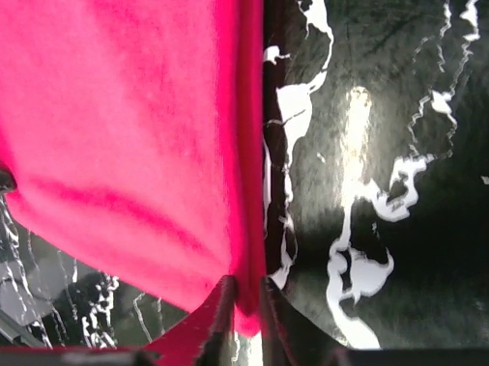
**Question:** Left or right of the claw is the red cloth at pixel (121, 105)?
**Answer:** left

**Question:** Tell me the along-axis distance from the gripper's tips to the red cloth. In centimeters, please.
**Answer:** 6.7

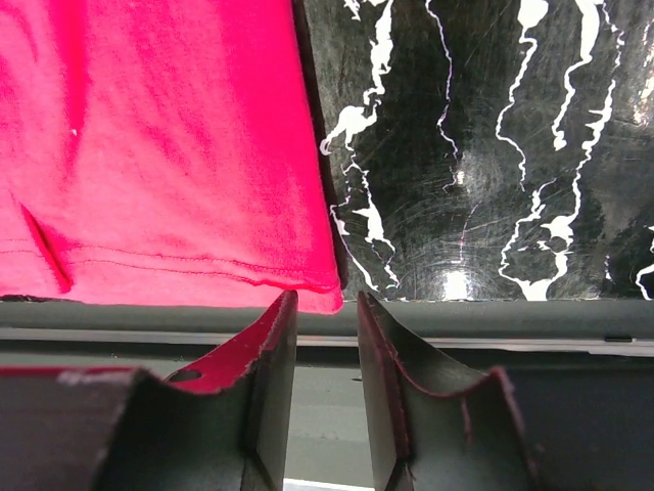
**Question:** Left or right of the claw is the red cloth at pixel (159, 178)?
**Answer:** left

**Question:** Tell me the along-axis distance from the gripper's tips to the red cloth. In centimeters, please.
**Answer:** 3.7

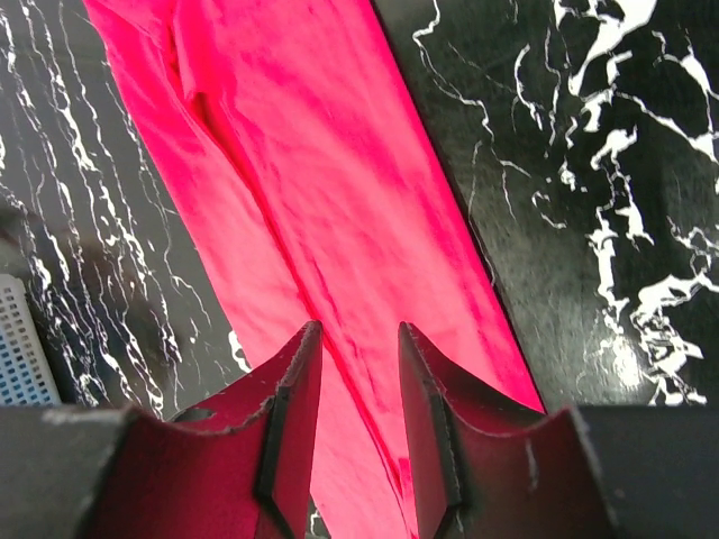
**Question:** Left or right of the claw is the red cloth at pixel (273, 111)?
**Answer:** left

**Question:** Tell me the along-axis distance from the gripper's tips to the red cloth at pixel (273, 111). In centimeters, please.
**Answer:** 19.0

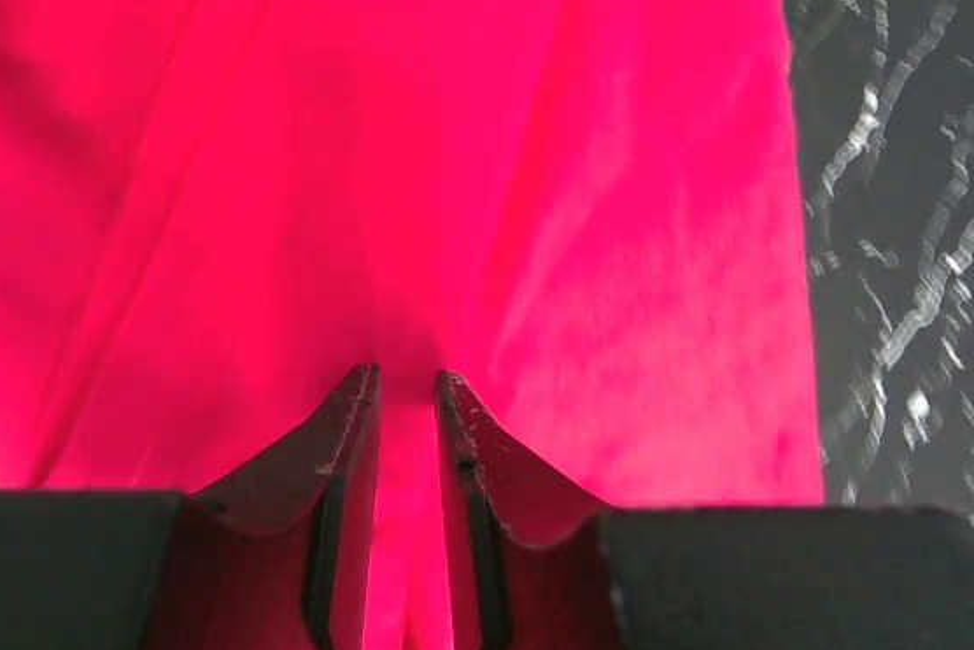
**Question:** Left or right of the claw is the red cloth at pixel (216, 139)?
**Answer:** left

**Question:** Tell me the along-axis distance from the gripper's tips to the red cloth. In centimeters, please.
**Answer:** 2.7

